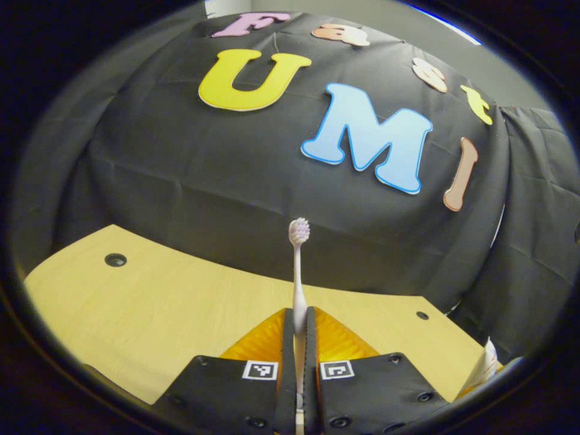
How far away from the viewer does the surface at <349, 122> sit, in cm? Just the number.
Answer: 48.5
How far away from the viewer does the surface at <452, 182> sit, in cm? Just the number.
Answer: 53.8
How far away from the viewer does the surface at <361, 287> sit, in cm? Just the number.
Answer: 59.1
How far away from the viewer does the surface at <260, 113> sit, in cm? Just the number.
Answer: 46.8
